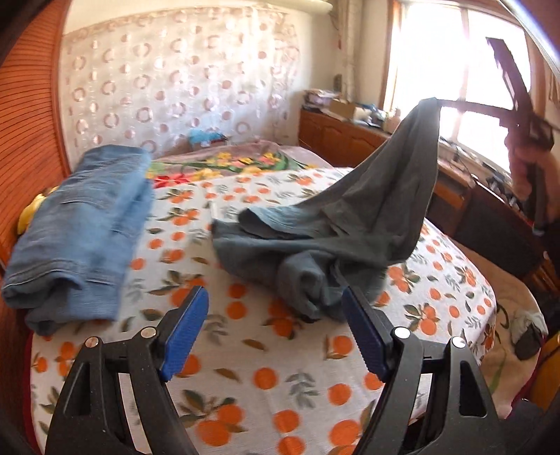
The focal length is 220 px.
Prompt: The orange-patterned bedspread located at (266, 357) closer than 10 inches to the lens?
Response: Yes.

